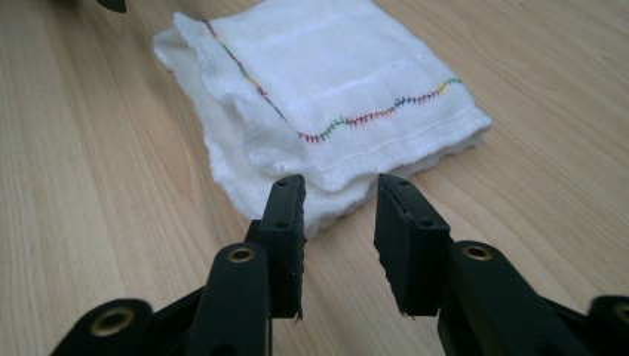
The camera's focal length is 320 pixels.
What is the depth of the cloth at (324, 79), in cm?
17.8
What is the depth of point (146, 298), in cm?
13.4
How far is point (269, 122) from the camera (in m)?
0.142
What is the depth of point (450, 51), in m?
0.228
